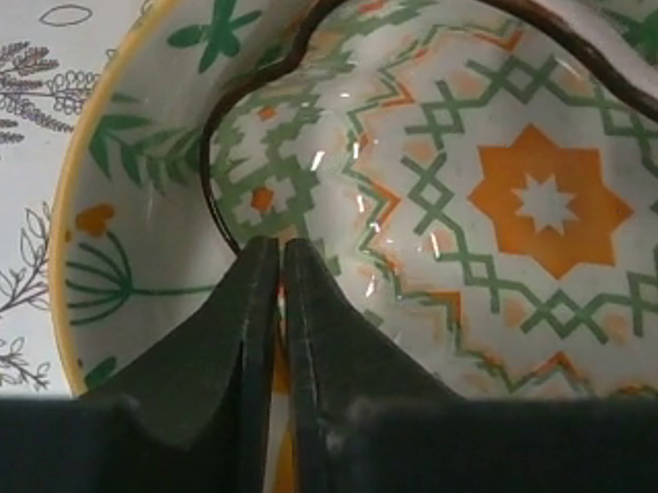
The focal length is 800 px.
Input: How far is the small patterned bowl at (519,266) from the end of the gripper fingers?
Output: 0.047 meters
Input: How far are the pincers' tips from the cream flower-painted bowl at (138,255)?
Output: 0.028 meters
